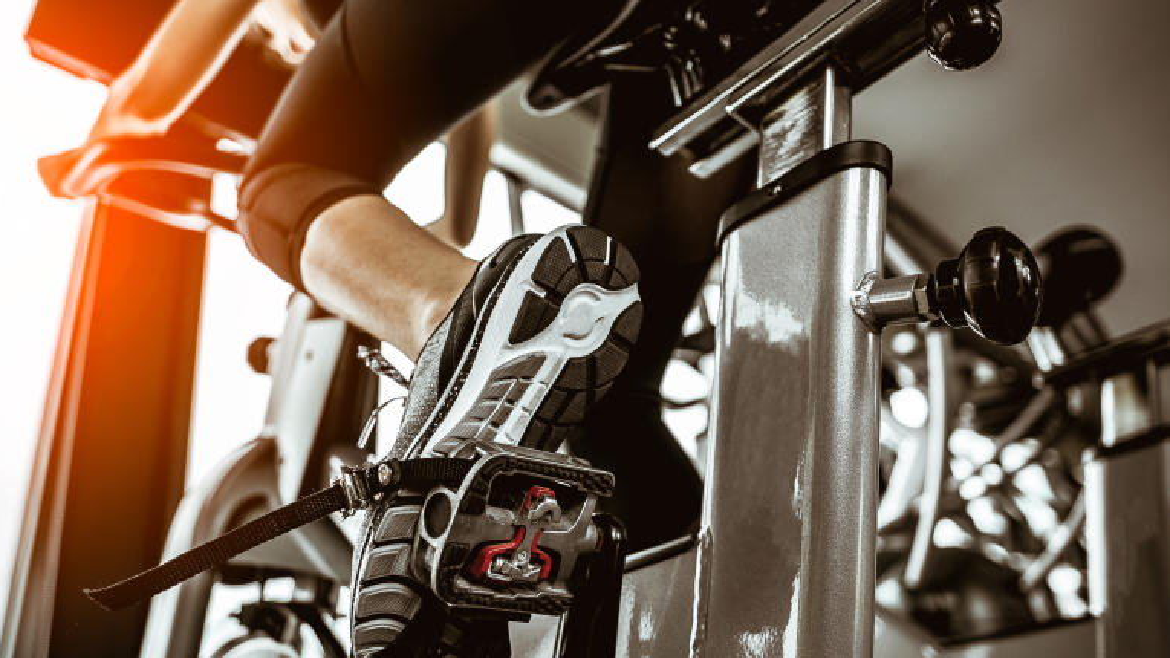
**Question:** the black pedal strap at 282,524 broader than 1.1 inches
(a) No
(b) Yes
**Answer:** a

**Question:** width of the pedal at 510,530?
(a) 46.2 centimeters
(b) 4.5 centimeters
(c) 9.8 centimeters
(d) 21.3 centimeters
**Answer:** c

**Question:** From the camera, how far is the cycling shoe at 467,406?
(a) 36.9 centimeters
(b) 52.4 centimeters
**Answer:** b

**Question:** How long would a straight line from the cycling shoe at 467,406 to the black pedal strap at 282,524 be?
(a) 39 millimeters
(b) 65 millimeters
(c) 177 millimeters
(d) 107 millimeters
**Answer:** d

